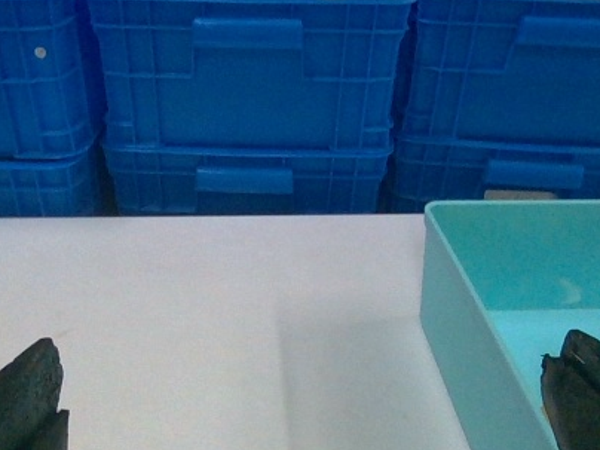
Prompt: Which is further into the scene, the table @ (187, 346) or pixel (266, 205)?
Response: pixel (266, 205)

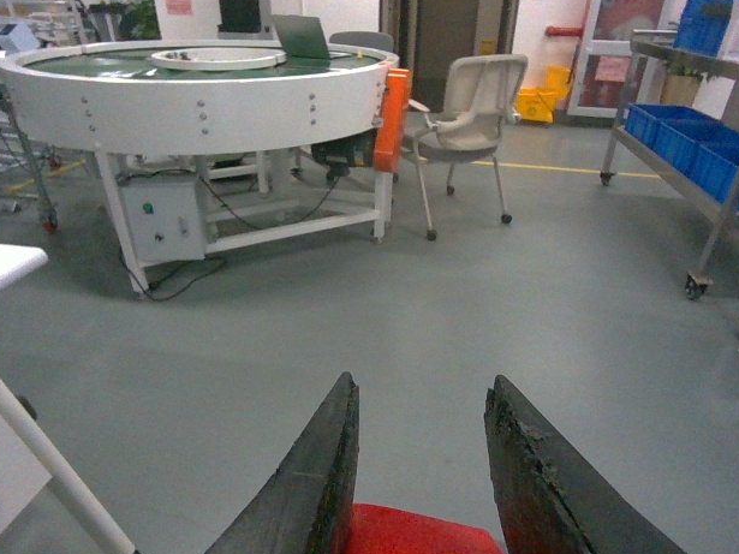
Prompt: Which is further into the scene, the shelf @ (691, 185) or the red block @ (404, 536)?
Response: shelf

